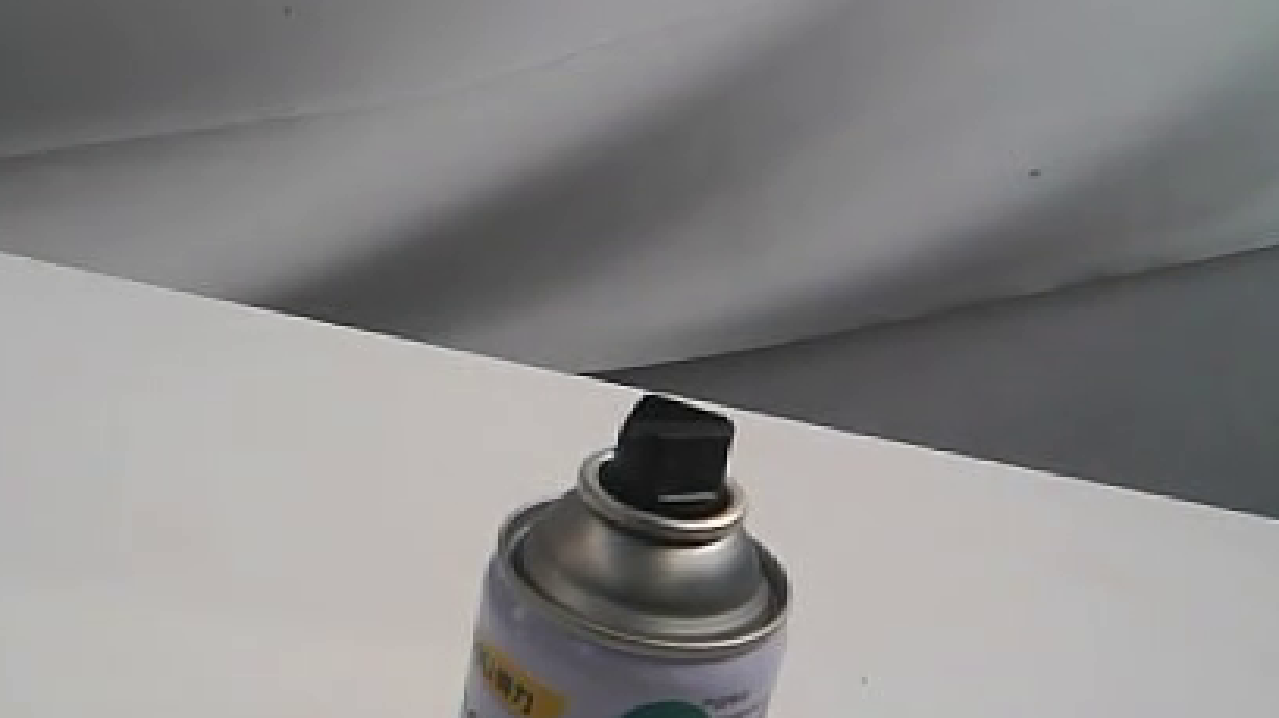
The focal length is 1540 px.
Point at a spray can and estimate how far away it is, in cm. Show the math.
Location: (634, 603)
Endpoints: (483, 583), (775, 667)
Apparent size = √((775 − 483)² + (667 − 583)²) = 304 px
Real size ≈ 5.7 cm
Depth = focal length × real size / apparent size = 1540 × 5.7 / 304 = 28.9 cm
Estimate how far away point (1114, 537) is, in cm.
64.0
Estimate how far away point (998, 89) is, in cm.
90.2
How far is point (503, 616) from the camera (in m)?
0.287
